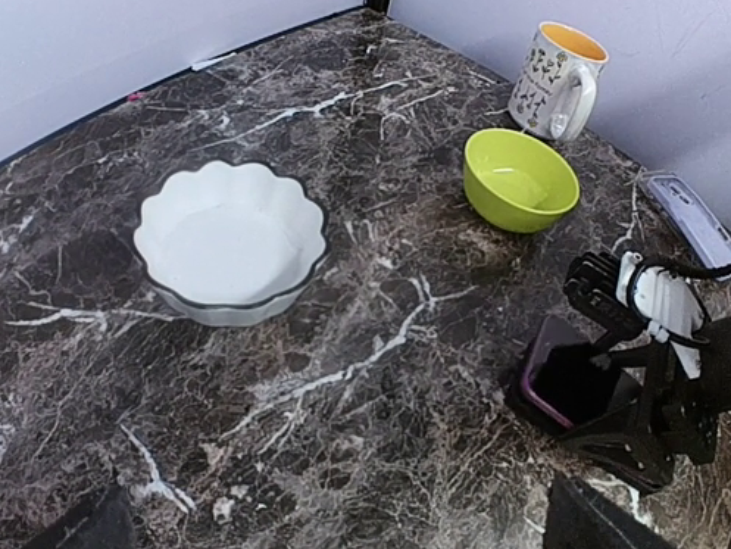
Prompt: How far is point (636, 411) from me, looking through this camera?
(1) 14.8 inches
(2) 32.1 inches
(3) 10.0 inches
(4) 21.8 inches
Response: 3

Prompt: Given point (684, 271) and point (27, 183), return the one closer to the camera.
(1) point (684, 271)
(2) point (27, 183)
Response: 1

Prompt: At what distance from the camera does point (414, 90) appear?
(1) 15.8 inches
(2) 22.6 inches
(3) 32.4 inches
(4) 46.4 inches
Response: 2

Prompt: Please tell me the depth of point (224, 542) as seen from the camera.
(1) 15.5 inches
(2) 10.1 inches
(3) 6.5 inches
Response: 2

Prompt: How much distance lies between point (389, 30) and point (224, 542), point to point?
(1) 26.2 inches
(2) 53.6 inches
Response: 1

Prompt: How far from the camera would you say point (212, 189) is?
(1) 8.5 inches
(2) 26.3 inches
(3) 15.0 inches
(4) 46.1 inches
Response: 3

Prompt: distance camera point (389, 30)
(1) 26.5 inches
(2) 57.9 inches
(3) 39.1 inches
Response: 1

